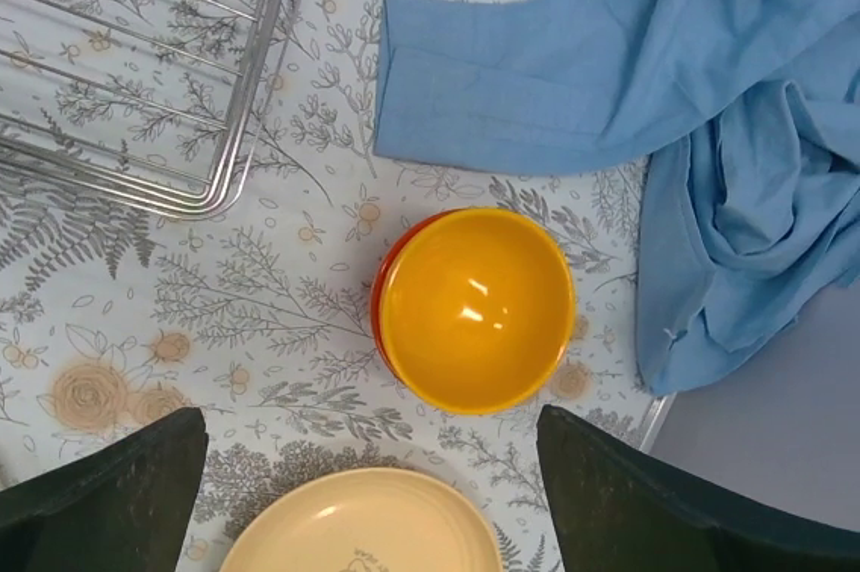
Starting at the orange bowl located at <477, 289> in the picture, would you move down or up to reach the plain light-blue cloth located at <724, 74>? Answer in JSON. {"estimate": "up"}
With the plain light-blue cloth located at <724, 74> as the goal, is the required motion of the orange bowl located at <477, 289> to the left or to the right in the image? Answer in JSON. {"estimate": "right"}
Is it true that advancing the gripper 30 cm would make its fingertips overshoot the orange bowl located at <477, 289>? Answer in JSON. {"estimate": true}
